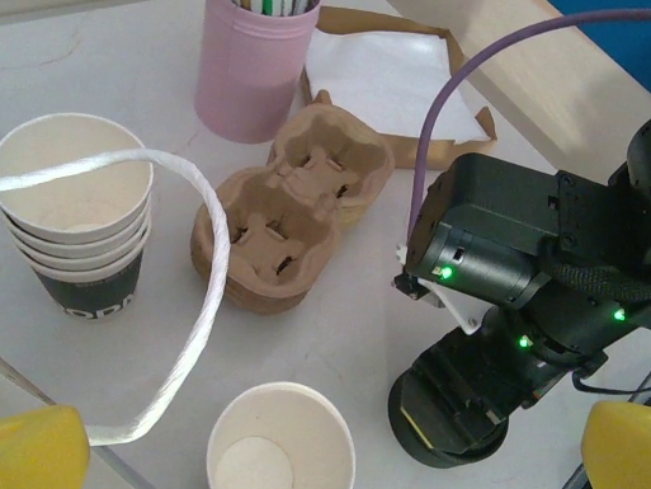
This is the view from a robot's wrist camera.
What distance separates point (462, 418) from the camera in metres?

roughly 0.315 metres

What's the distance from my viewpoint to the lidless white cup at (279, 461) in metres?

roughly 0.387 metres

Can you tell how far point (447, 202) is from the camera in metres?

roughly 0.231 metres

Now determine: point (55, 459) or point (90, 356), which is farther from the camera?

point (90, 356)

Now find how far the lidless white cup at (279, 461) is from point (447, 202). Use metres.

roughly 0.261 metres

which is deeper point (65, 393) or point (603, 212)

point (65, 393)

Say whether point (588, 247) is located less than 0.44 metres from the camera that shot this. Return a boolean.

true

